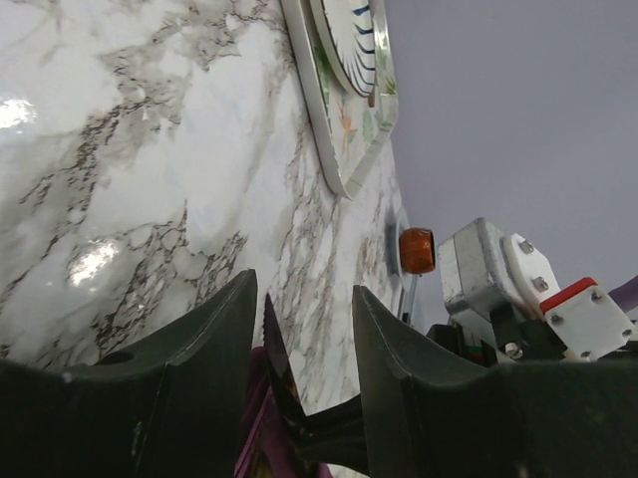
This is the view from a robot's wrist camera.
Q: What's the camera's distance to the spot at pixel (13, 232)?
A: 12.0 cm
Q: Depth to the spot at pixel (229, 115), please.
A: 23.8 cm
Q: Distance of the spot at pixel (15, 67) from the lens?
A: 12.4 cm
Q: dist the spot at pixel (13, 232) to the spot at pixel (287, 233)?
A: 19.5 cm
